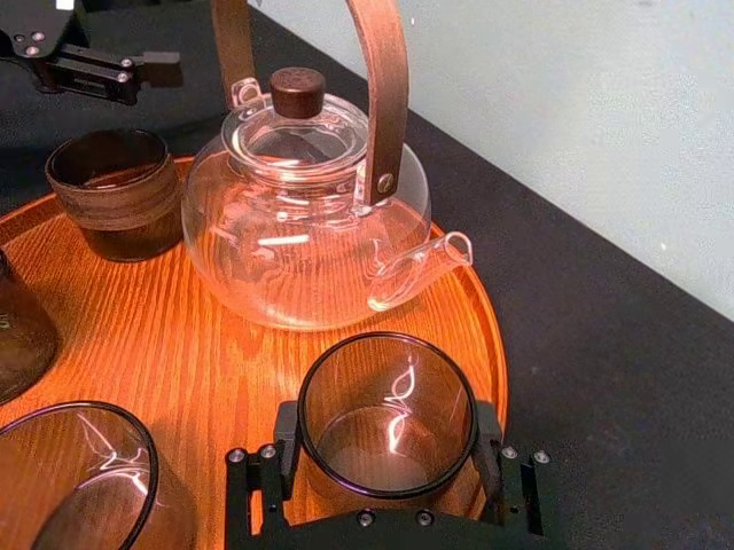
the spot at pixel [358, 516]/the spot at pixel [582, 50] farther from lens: The spot at pixel [582, 50]
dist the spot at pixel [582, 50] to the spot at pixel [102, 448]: 14.0 inches
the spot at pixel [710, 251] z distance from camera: 11.1 inches
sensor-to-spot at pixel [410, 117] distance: 17.8 inches
